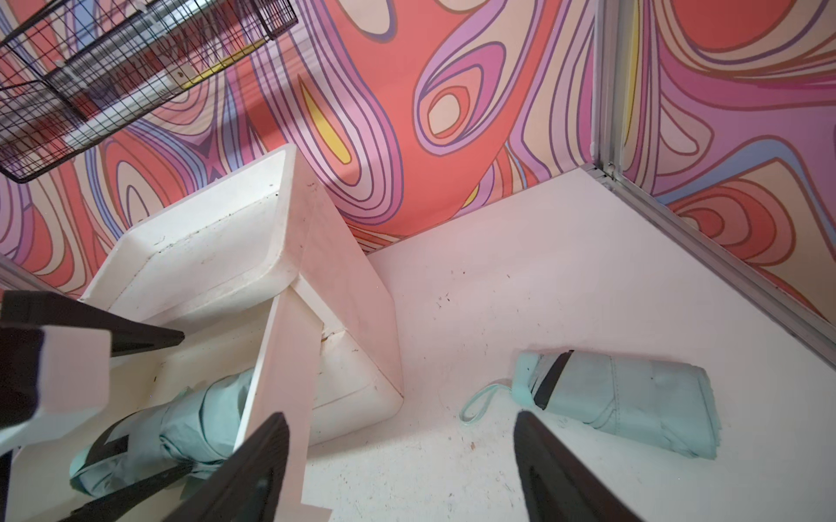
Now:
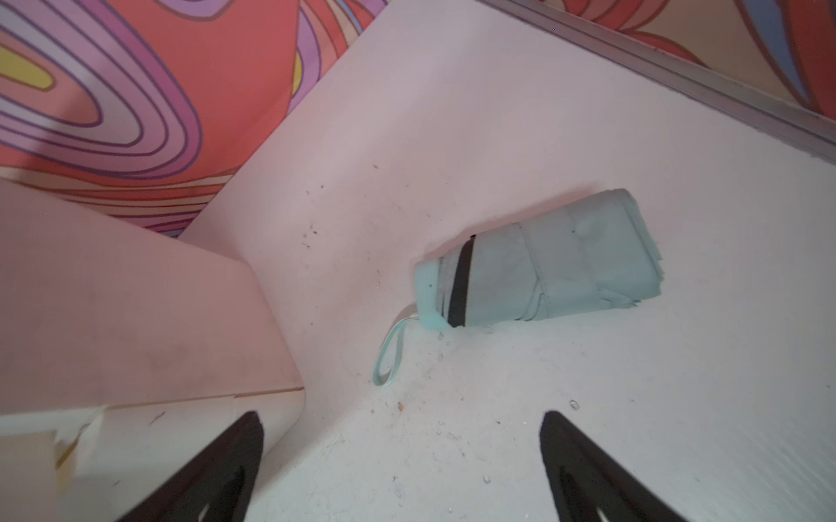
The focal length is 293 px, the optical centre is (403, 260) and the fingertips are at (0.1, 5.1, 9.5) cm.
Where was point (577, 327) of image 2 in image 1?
[638, 457]
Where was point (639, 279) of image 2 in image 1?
[698, 436]
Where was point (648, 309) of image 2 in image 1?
[701, 466]
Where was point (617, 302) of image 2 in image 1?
[676, 445]
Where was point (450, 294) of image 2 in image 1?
[542, 380]
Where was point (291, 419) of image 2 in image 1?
[388, 413]
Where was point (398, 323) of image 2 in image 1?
[492, 386]
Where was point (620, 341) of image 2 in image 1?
[674, 484]
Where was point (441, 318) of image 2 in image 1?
[529, 394]
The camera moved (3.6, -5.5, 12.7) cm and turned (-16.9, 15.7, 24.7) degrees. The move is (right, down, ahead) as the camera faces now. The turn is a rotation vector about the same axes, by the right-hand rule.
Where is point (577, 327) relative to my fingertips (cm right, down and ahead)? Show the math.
Match in image 1: (638, 457)
Lens distortion: small, but non-square pixels can throw off triangulation
Depth by eye ≈ 21.2 cm
Right of the camera ≈ 12.6 cm
Down from the camera ≈ 4.6 cm
From the fingertips = (right, down, depth) − fingertips = (12.6, 4.6, 21.2) − (0.1, 5.1, 9.5) = (12.5, -0.5, 11.7) cm
Between the fingers? no
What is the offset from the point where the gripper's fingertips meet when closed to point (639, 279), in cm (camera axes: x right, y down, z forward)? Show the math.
Match in image 1: (698, 436)
Lens distortion: small
Without the rotation = (698, 436) rotated by (16.9, -15.7, -24.7) degrees = (576, 227)
Disparity in x = 576 − 639 = -63 px
Pixels from centre = 576 − 403 = 173 px
Depth = (focal length × move right − pixels from centre × move ahead) / disparity = (293 × 3.6 − 173 × 12.7) / (-63) = (1054.8 − 2197.1) / (-63) = -1142.3 / (-63) = 18.1 cm
Right of the camera = (x − centre x) × depth / focal length = (639 − 403) × 18.1 / 293 = 14.6 cm
Down from the camera = (y − centre y) × depth / focal length = (279 − 260) × 18.1 / 293 = 1.2 cm
From the fingertips = (right, down, depth) − fingertips = (14.6, 1.2, 18.1) − (0.1, 5.1, 9.5) = (14.5, -3.9, 8.6) cm
Between the fingers? no
